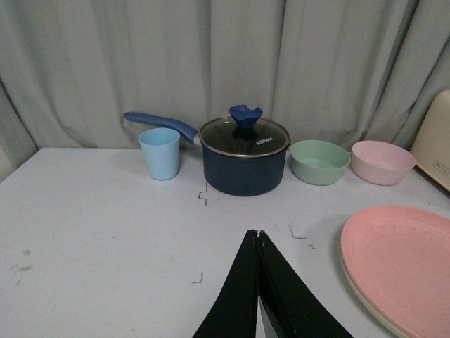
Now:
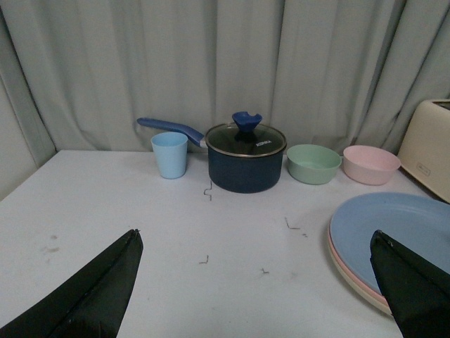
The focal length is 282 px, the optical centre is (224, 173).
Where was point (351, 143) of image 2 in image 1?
[360, 137]
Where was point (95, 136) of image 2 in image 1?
[78, 132]
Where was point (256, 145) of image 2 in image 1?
[256, 143]
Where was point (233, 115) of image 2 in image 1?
[231, 109]
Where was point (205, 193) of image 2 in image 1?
[200, 196]
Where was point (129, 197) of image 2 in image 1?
[115, 202]
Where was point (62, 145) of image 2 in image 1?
[43, 142]
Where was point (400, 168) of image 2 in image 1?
[415, 167]
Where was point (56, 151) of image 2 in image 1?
[37, 148]
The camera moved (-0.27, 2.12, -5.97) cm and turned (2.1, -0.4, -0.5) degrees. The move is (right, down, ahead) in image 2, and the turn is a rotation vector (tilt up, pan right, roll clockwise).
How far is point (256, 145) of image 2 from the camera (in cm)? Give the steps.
Same point in image 1: (256, 143)
Lens distortion: small
Corrected for the turn = (256, 143) rotated by (-2.1, 0.4, 0.5) degrees = (258, 154)
Parallax in y = 154 - 145 = 9 px, too small to triangulate
Depth by eye ~ 55.1 cm
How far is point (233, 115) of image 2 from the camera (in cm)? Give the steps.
Same point in image 1: (231, 109)
Lens distortion: small
Corrected for the turn = (231, 109) rotated by (-2.1, 0.4, 0.5) degrees = (233, 120)
Parallax in y = 120 - 115 = 5 px, too small to triangulate
Depth by eye ~ 57.3 cm
